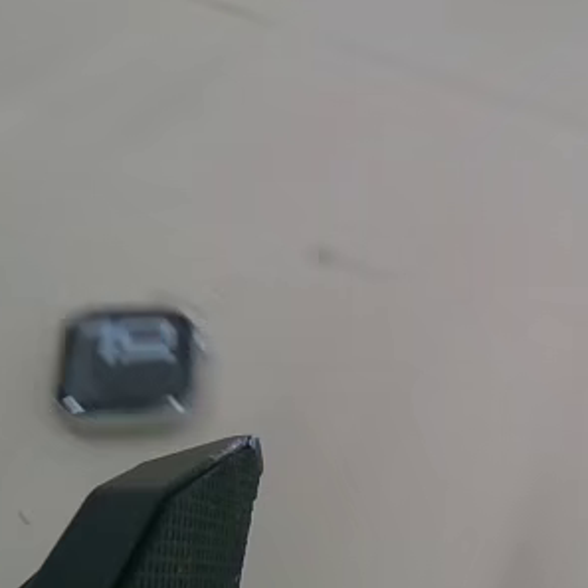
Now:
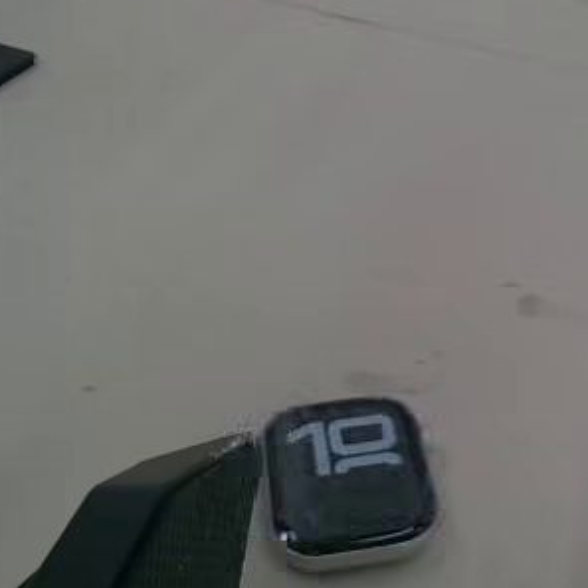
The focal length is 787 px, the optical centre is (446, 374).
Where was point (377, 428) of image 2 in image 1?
moved
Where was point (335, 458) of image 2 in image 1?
moved
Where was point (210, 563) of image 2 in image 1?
on the gripper
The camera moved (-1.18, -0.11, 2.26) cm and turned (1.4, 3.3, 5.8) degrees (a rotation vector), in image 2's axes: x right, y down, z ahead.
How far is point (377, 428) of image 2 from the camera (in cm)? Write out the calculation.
In image 1: it moved, so can't triangulate
Estimated depth ≈ 18.5 cm
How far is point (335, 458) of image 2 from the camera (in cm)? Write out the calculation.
In image 1: it moved, so can't triangulate
Estimated depth ≈ 17.8 cm
